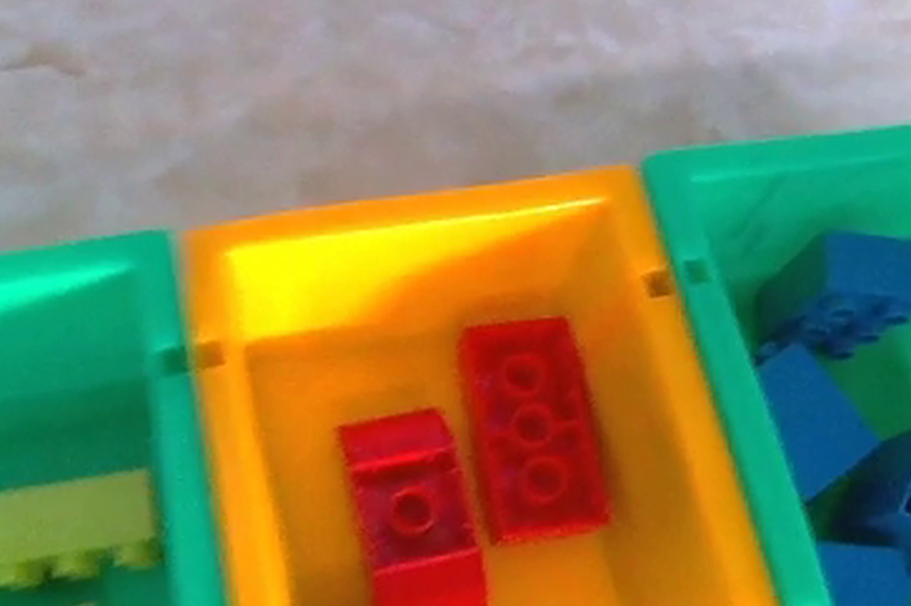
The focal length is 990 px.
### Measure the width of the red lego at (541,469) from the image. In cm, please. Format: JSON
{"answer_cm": 3.4}

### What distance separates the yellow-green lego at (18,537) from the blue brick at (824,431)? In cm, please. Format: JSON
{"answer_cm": 22.7}

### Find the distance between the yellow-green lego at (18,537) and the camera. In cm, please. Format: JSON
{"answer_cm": 25.8}

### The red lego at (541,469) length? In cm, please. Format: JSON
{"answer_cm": 6.4}

